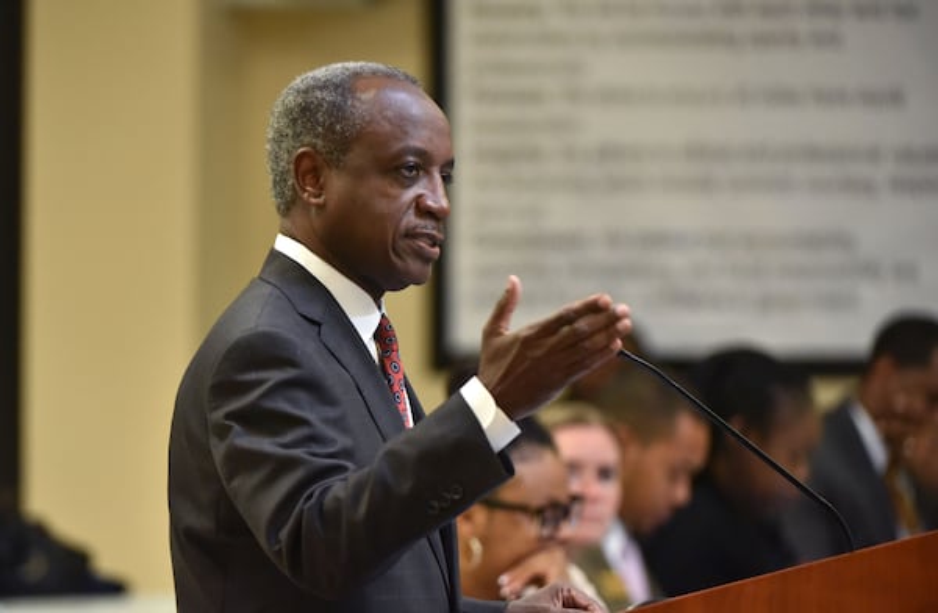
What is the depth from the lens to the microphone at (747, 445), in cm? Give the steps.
Edge pixels: (627, 350), (857, 547)
Real span parallel to the image plane ≈ 38.7 cm
Apparent span = sqrt((857 - 627)^2 + (547 - 350)^2) = 303 px
Focal length ≈ 3260 px
Depth = focal length * real span / apparent span = 3260 * 38.7 / 303 = 416.4 cm
